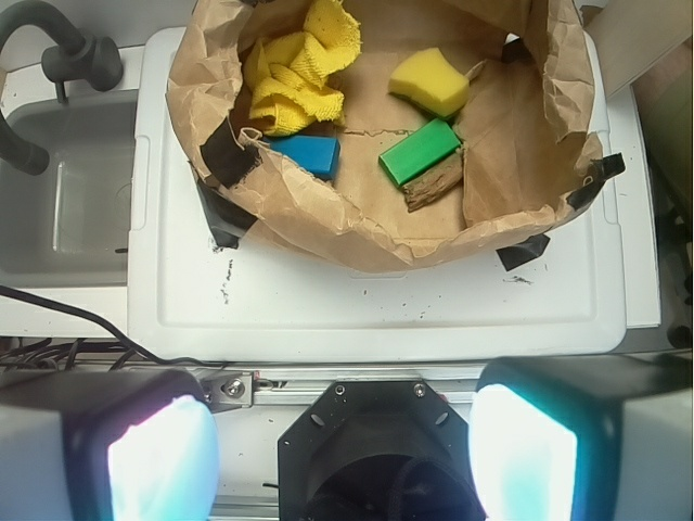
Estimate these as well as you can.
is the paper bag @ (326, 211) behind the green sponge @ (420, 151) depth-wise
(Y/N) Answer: N.
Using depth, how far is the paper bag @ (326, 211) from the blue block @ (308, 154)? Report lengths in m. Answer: 0.121 m.
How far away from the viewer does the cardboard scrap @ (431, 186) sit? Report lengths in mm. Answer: 284 mm.
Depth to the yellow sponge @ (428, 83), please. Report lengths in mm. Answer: 268 mm.
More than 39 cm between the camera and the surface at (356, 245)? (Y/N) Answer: N.
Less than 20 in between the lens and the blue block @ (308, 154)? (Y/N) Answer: Y.
